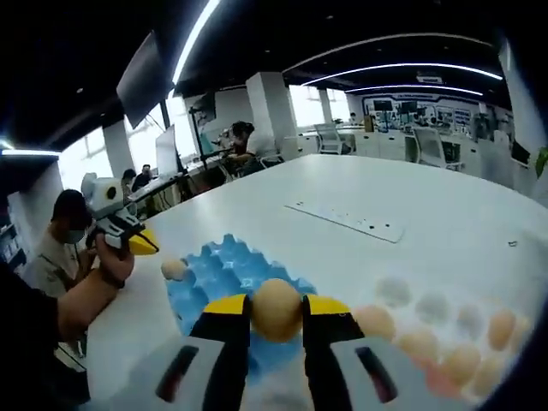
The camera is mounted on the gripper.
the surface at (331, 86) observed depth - 5.1 m.
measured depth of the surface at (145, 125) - 3.1 m.
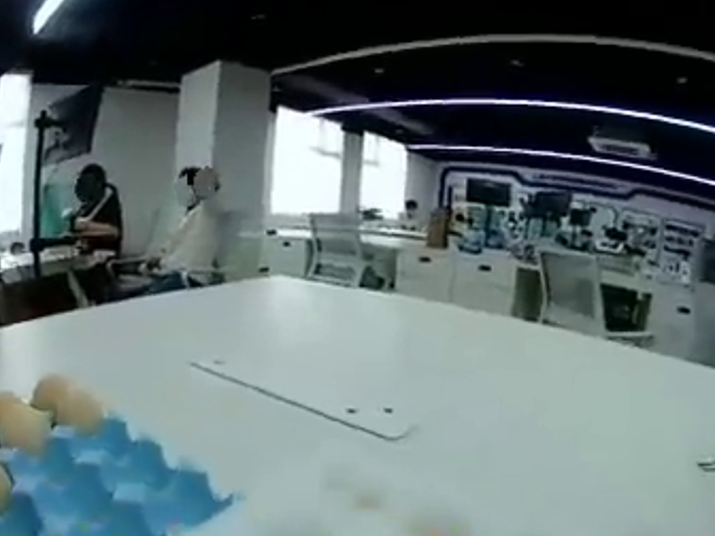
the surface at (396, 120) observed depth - 6.1 m.
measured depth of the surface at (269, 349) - 0.6 m.
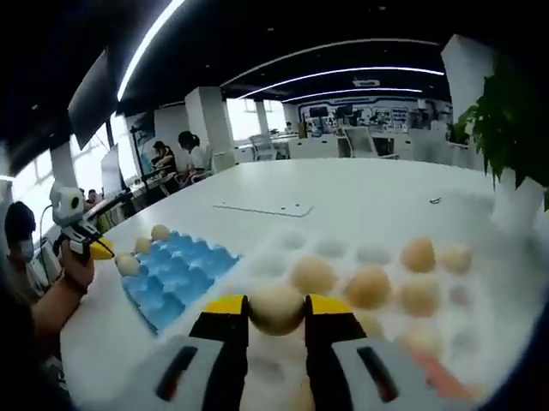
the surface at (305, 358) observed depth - 0.1 m.
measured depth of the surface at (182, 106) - 3.9 m.
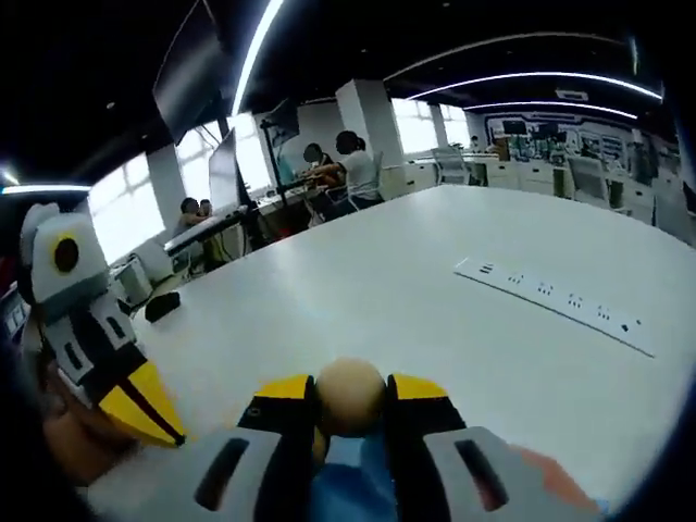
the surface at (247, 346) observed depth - 0.2 m.
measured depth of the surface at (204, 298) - 0.4 m.
